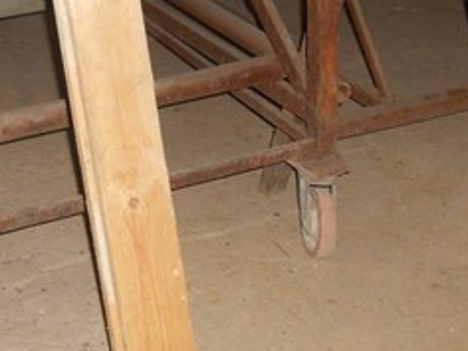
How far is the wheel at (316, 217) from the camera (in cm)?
173.1
